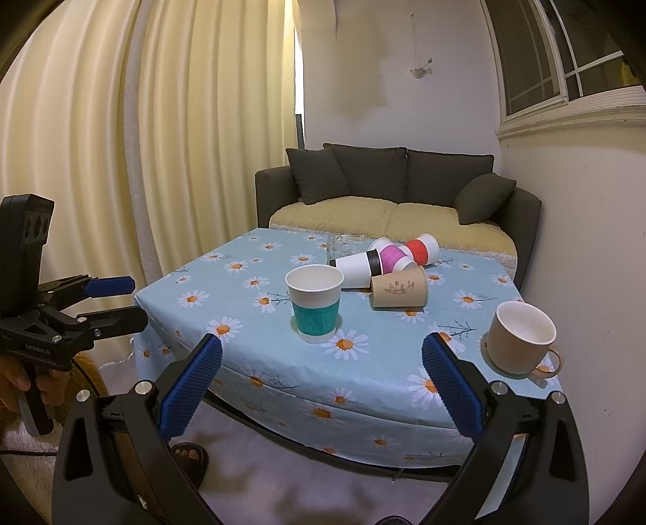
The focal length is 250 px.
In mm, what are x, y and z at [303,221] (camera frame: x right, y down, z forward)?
(-80, -217, 1122)

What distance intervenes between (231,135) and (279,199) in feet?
1.549

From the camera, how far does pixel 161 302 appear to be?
16.58 inches

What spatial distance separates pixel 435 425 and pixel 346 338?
174 millimetres

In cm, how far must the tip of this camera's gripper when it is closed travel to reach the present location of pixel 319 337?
20.5

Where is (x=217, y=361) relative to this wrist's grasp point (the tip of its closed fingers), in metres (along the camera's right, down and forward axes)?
(-0.048, 0.006, -0.029)

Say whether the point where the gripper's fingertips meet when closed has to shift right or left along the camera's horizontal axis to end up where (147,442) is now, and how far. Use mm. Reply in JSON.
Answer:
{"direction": "left", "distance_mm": 47}

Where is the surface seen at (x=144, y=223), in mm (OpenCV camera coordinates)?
(-680, -172, 770)

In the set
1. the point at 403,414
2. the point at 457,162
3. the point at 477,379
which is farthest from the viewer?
the point at 457,162

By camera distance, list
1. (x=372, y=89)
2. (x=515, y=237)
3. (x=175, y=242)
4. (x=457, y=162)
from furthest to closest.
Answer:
(x=372, y=89) > (x=457, y=162) > (x=175, y=242) > (x=515, y=237)

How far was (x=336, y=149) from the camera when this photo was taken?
142.9 cm

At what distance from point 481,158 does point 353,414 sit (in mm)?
1445

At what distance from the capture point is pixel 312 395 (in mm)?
288

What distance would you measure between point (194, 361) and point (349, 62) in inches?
75.54

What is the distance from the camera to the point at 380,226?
1005mm

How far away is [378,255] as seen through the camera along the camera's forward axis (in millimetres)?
432

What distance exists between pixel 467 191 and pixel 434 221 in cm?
31.6

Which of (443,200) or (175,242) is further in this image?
(443,200)

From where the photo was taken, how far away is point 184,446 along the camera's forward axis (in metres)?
0.462

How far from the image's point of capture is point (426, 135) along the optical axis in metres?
1.319

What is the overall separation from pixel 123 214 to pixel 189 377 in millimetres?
962

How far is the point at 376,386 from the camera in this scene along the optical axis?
261 millimetres

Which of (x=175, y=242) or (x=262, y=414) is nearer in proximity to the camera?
(x=262, y=414)

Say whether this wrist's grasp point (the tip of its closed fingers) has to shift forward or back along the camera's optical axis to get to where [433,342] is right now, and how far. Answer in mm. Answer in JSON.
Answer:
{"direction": "back", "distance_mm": 33}

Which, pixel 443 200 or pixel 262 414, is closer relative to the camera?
pixel 262 414

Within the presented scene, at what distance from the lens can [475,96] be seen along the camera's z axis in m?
1.052

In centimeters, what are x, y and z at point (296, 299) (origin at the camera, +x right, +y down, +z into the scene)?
(-2.9, 3.7, 29.9)
